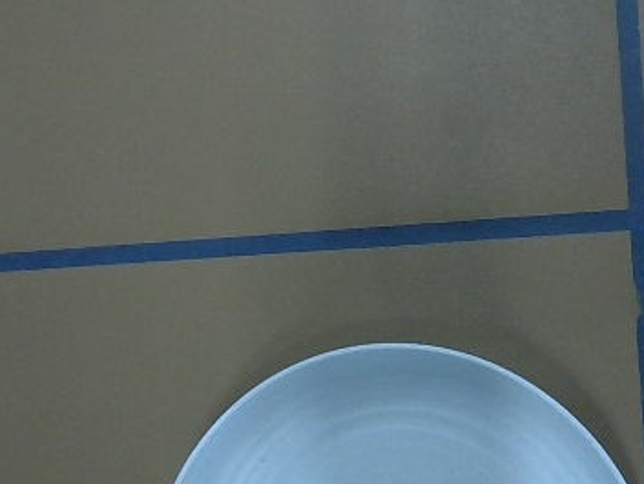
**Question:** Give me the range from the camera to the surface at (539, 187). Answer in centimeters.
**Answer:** ~40.4 centimeters.

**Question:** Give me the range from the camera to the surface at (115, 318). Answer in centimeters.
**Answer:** ~45.2 centimeters.

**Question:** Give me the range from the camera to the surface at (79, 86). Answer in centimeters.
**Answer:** ~47.8 centimeters.

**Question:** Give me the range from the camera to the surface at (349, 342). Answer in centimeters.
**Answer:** ~41.9 centimeters.

